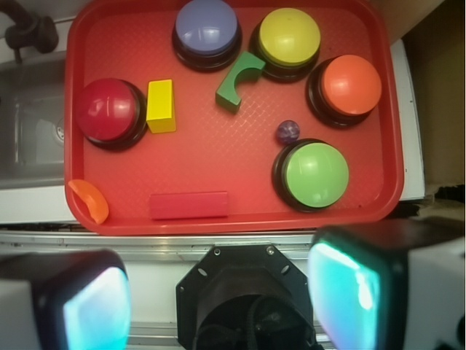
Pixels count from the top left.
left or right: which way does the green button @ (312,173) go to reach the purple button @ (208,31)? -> left
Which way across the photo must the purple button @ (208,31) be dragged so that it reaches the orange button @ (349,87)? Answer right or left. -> right
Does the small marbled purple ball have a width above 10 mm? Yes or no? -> yes
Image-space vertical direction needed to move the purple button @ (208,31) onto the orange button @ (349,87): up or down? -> down
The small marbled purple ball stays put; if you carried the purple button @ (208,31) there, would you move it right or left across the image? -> right
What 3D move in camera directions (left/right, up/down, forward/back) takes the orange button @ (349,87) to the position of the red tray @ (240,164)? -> 121 mm left; 85 mm down; 32 mm forward
